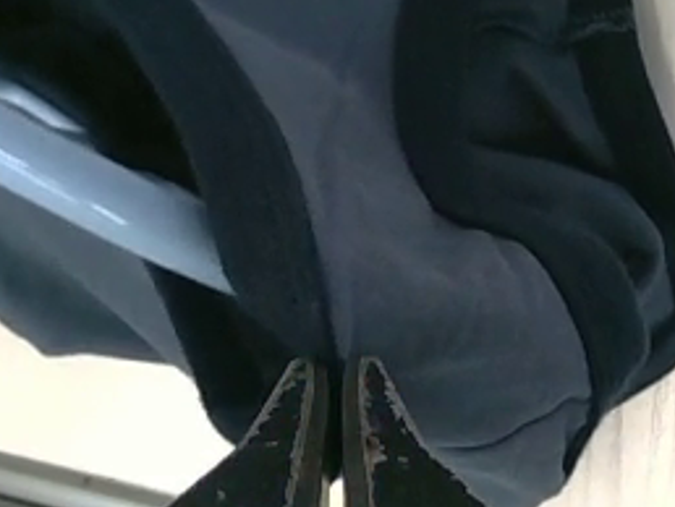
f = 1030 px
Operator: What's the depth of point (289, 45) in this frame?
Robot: 20.5 centimetres.
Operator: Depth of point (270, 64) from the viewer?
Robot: 20.0 centimetres.
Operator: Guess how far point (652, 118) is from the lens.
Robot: 24.6 centimetres.
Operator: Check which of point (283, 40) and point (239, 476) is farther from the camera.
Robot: Point (283, 40).
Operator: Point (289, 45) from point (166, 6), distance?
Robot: 5.0 centimetres.
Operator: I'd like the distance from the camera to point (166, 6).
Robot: 15.8 centimetres.
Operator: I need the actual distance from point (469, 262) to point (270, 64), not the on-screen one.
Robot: 5.5 centimetres.
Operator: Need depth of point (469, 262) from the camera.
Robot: 19.5 centimetres.
